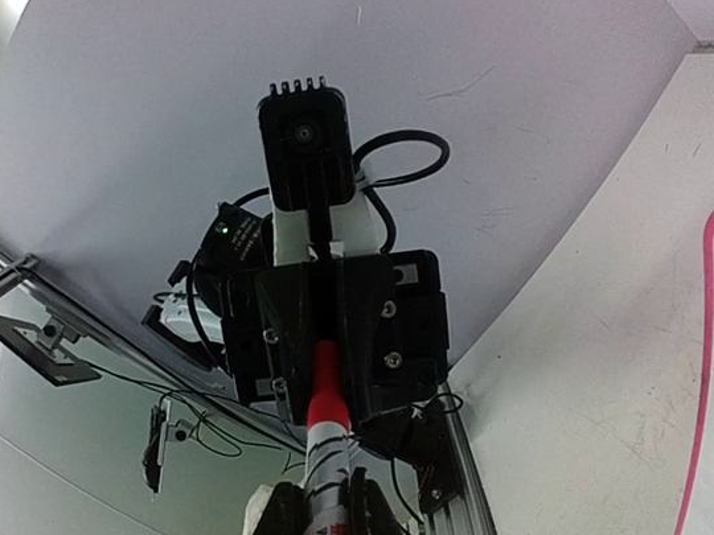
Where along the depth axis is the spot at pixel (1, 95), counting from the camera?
Approx. 592 mm.
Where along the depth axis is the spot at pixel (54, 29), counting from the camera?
Approx. 562 mm.
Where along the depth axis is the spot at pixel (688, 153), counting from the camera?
Approx. 501 mm.
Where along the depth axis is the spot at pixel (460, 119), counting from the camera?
Approx. 654 mm.
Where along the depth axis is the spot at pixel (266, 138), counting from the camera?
Approx. 176 mm.
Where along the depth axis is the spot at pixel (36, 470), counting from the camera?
Approx. 1388 mm.
